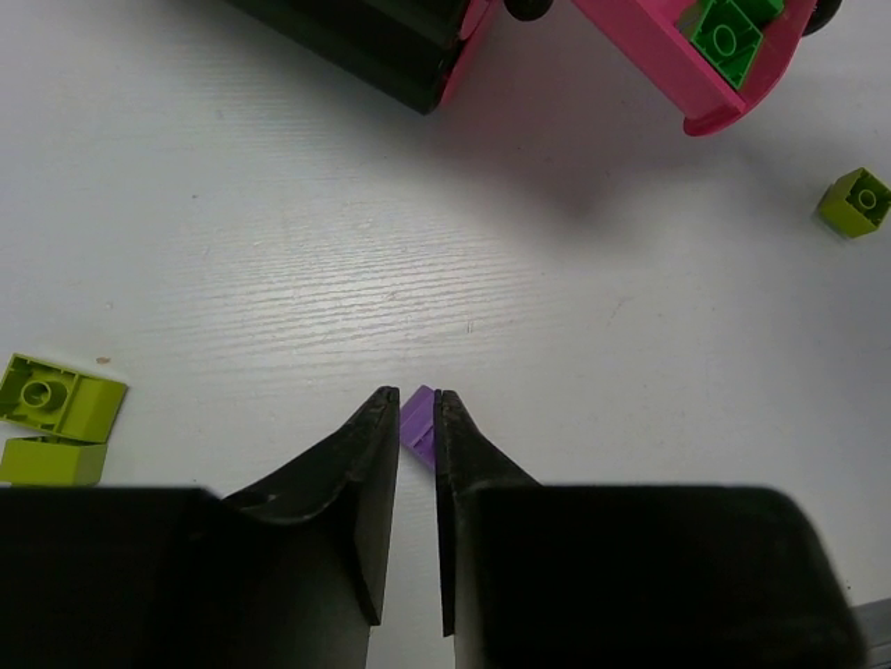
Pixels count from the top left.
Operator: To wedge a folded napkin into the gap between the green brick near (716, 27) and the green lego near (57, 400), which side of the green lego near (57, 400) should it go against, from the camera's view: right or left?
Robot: Right
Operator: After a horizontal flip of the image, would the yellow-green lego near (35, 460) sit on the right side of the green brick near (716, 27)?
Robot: Yes
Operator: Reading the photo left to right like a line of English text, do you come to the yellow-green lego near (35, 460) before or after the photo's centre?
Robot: Before
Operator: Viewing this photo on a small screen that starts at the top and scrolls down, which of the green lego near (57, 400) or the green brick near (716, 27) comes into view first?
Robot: The green brick
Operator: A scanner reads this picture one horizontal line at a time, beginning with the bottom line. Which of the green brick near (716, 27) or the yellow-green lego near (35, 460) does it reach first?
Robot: The yellow-green lego
